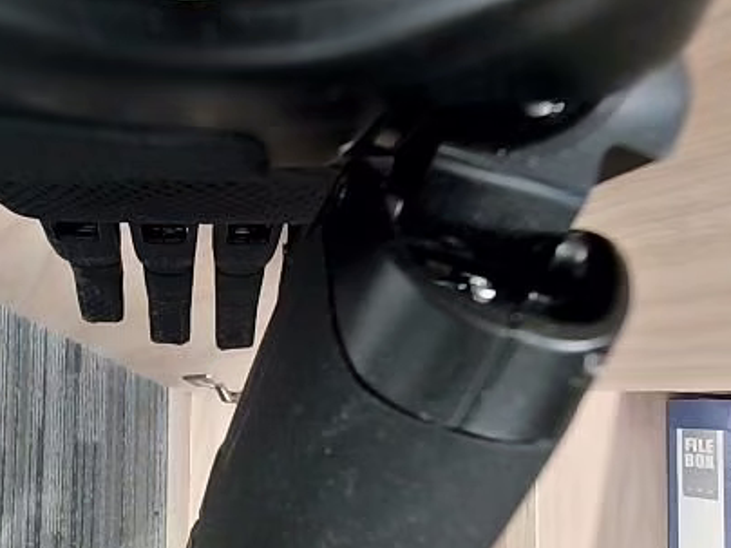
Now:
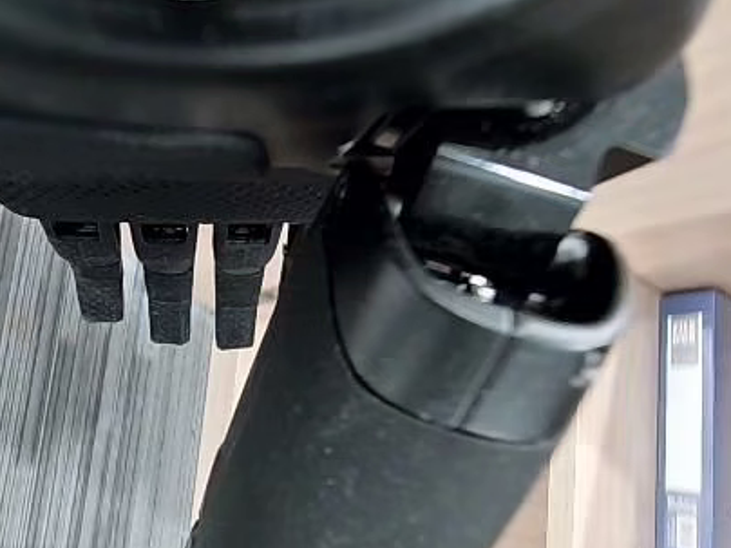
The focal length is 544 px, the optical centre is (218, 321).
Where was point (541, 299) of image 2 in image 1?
on the gripper
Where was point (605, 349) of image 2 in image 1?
on the gripper
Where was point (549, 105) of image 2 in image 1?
on the gripper
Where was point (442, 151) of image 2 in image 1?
on the gripper
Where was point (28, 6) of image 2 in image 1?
on the gripper
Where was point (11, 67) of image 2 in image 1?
on the gripper
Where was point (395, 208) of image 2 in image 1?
on the gripper
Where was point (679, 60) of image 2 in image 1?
on the gripper
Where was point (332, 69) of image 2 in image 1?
on the gripper
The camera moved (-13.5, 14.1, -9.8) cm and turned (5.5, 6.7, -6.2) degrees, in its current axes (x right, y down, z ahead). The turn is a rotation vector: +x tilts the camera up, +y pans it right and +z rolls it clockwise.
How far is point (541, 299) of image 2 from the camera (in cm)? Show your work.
Match in image 1: it moves with the camera, so can't triangulate
Depth by eye ≈ 5.9 cm
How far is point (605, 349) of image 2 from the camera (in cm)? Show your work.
Match in image 1: it moves with the camera, so can't triangulate
Depth by eye ≈ 5.2 cm
